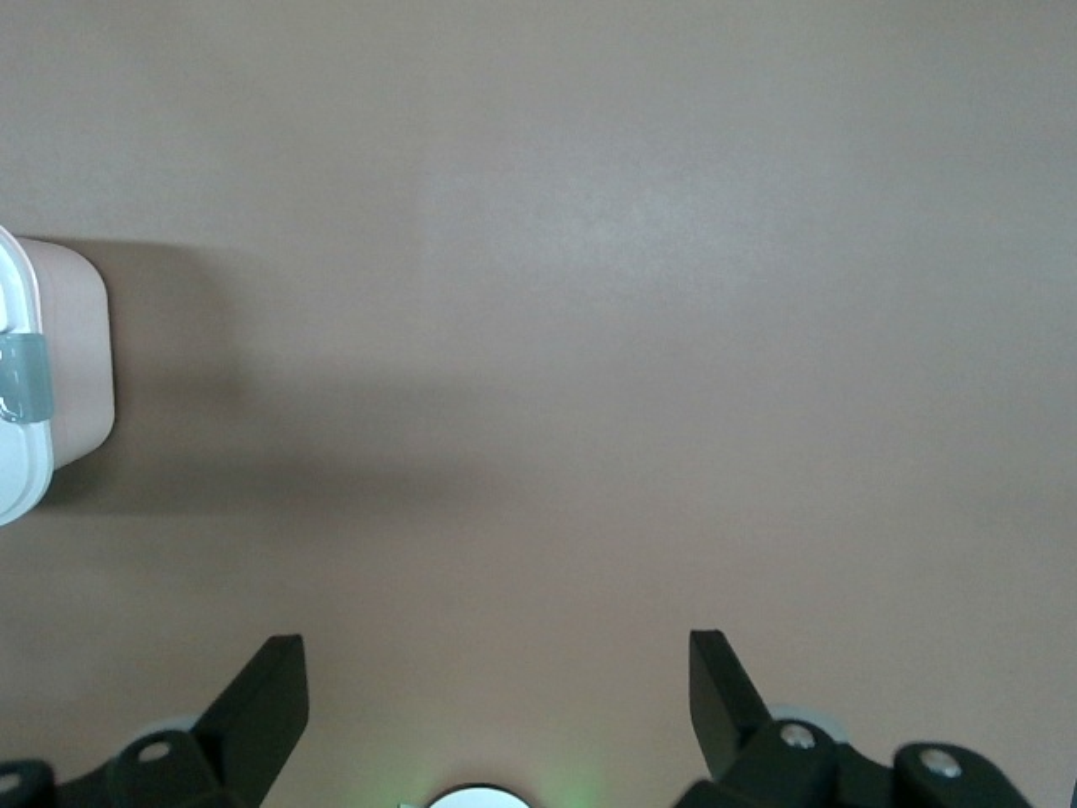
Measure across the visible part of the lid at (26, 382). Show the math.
Real size ~ 18.5 cm
Edges: (26, 258), (26, 510)
Size in the image = 510 - 258 = 252 px
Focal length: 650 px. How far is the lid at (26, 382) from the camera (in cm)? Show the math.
Depth = focal length * real size / size in the image = 650 * 18.5 / 252 = 47.7 cm
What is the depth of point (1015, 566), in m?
0.69
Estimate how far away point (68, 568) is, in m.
0.65
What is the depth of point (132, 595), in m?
0.66
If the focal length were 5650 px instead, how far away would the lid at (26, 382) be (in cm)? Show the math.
Depth = focal length * real size / size in the image = 5650 * 18.5 / 252 = 414.8 cm
